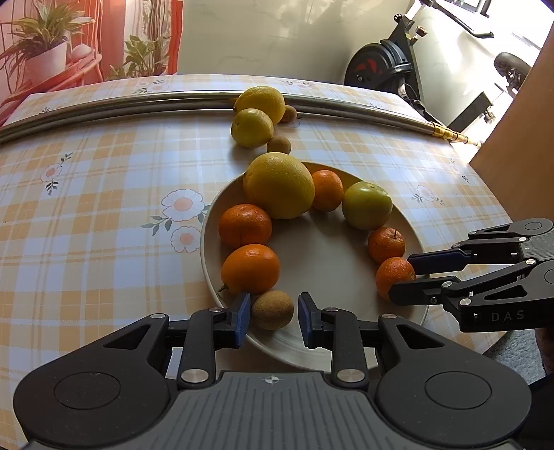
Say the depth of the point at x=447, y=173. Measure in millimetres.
around 389 mm
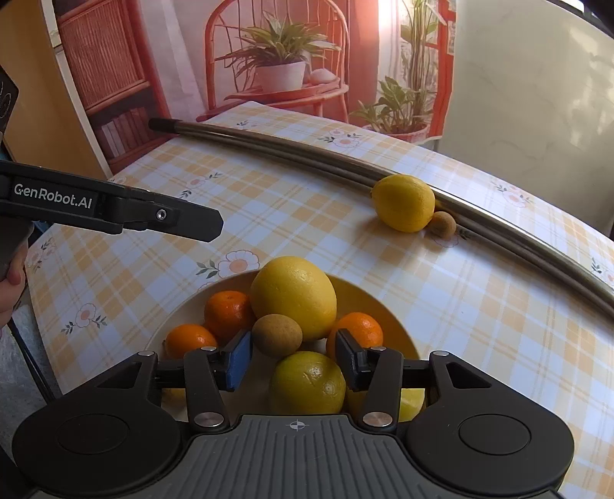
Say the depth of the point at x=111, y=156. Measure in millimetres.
around 602 mm
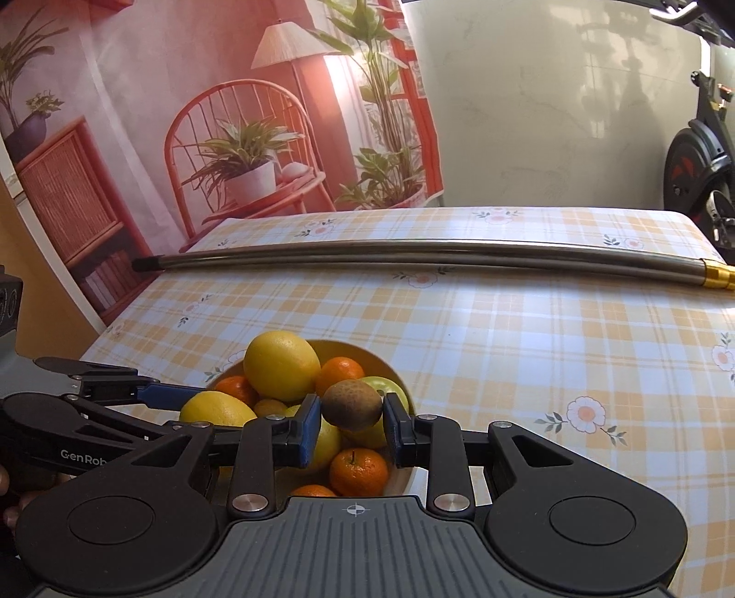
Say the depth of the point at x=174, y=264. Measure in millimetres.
around 570 mm
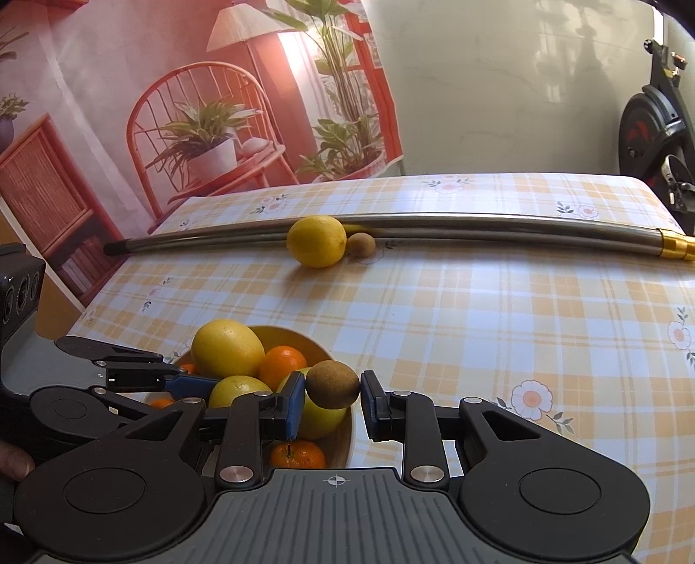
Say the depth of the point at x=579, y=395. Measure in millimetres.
around 169 mm
